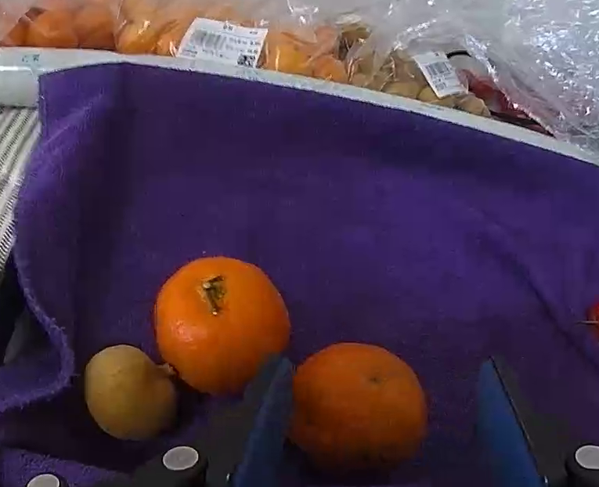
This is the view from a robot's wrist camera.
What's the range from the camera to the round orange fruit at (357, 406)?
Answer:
around 0.123 meters
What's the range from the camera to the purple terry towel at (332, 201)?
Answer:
around 0.232 meters
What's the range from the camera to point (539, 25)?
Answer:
around 0.318 meters
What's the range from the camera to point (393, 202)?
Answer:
around 0.241 meters
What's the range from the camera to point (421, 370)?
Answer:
around 0.171 meters
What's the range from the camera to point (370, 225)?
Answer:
around 0.225 meters
